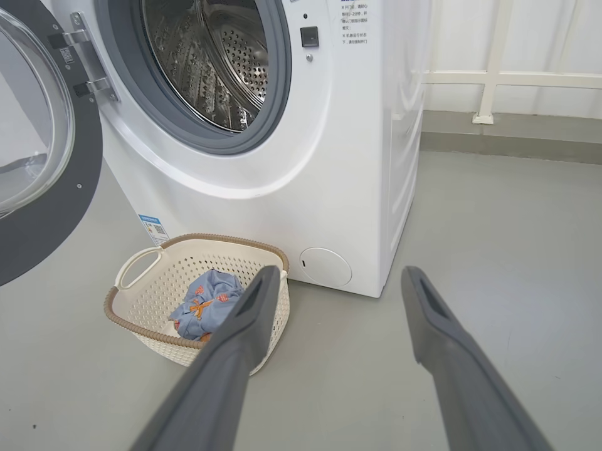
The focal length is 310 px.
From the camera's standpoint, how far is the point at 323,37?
35.6cm

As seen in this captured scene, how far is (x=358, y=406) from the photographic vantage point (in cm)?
45.5

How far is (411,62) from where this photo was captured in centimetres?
46.8

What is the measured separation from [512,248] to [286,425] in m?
0.593

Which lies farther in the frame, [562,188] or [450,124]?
[450,124]

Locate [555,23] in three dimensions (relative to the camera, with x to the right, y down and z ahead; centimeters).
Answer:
(78.4, -62.7, 85.8)

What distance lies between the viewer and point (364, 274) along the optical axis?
559 millimetres

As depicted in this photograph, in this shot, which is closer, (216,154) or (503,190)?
(216,154)

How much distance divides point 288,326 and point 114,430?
308mm

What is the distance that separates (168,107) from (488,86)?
3.280 feet

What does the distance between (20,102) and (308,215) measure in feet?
1.505

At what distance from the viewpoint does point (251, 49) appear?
758 mm

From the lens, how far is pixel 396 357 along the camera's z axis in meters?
0.506

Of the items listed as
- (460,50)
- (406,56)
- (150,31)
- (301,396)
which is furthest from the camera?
(460,50)

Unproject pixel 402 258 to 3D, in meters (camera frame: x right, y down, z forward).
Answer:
(0.227, 0.075, 0.686)

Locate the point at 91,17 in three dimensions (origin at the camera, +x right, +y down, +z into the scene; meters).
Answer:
(-0.319, -0.318, 0.482)

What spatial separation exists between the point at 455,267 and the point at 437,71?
78.5 centimetres

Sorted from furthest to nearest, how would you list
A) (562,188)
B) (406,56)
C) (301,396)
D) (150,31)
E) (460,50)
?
1. (460,50)
2. (562,188)
3. (150,31)
4. (301,396)
5. (406,56)

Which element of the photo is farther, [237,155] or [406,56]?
[237,155]

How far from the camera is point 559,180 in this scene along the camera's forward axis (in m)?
0.862

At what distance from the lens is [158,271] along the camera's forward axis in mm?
621

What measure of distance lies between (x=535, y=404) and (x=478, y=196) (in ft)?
1.922

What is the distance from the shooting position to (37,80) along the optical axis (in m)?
0.473
